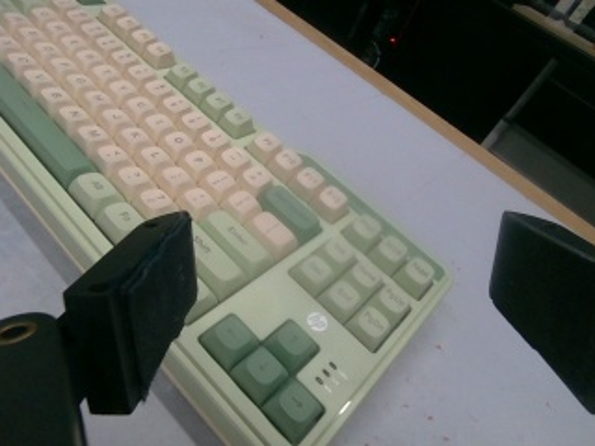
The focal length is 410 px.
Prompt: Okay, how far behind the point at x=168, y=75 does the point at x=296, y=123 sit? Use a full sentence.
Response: Along the optical axis, the point at x=296, y=123 is offset behind the point at x=168, y=75 by 8.1 cm.

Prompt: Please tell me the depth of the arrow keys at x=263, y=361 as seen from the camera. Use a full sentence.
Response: The arrow keys at x=263, y=361 has a depth from the camera of 16.4 cm.

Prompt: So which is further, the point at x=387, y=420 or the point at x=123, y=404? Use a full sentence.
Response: Between the point at x=123, y=404 and the point at x=387, y=420, the one that lies farther from the camera is the point at x=387, y=420.

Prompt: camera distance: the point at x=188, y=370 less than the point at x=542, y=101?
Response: yes

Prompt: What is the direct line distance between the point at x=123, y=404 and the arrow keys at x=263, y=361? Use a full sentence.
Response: The straight-line distance between the point at x=123, y=404 and the arrow keys at x=263, y=361 is 10.0 cm.

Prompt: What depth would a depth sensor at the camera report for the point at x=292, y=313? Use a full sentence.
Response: The point at x=292, y=313 has a depth from the camera of 19.1 cm.

